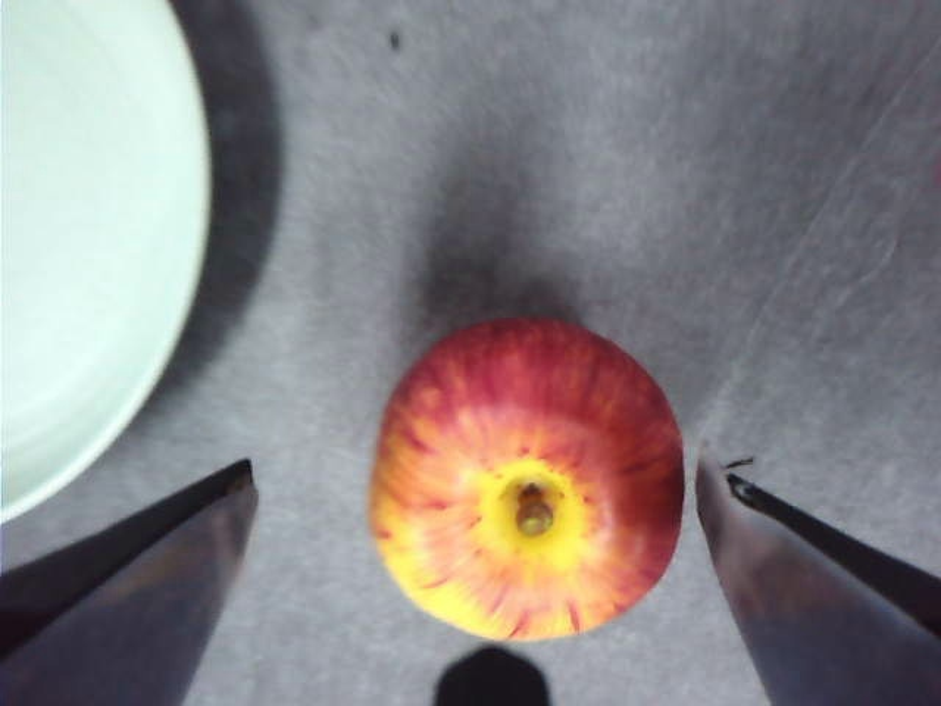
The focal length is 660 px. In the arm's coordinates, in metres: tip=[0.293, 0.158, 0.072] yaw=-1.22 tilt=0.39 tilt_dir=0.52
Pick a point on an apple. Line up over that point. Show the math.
Apple: at (531, 478)
Going straight down, the gripper lands at: (481, 478)
Gap right in the picture ~ 0.010 m
Gap up in the picture ~ 0.002 m
Picture right, in the arm's axes = (cos(yaw), sin(yaw)) = (cos(-1.22), sin(-1.22)) = (0.344, -0.939)
Picture up, in the arm's axes = (-sin(yaw), cos(yaw)) = (0.939, 0.344)
Move = gap right * picture right + gap up * picture up = 0.010 * (0.344, -0.939) + 0.002 * (0.939, 0.344) = (0.005, -0.009) m
Target = tip + move = (0.293, 0.158) + (0.005, -0.009) = (0.298, 0.149) m
Length of the move = sqrt(0.005**2 + (-0.009)**2) = 0.010 m
Lined up before moving (within 0.02 m)? 0.010 < 0.02, so yes
